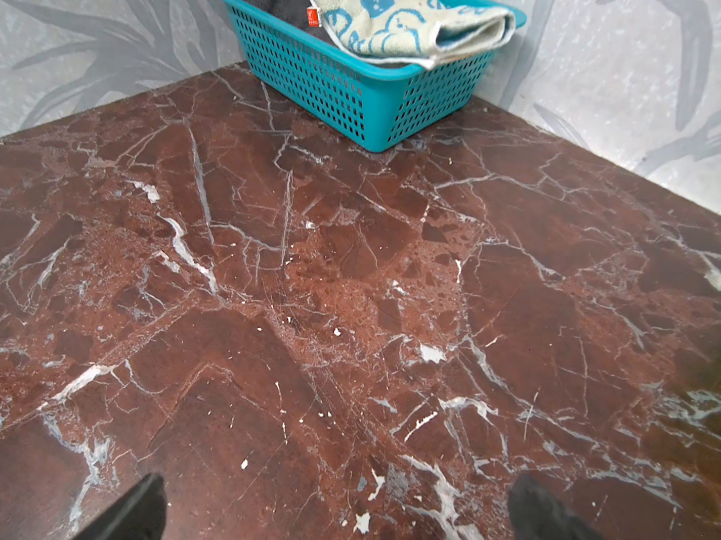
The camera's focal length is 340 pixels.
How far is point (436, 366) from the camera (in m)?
0.27
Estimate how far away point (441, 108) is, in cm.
44.9
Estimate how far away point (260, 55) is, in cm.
48.4
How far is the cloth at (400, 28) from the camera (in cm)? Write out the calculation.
True size ≈ 20.9 cm
Edges: (325, 28), (514, 28)
Size in pixels = 514 − 325 = 189 px
Depth = focal length × true size / size in pixels = 340 × 20.9 / 189 = 37.6 cm
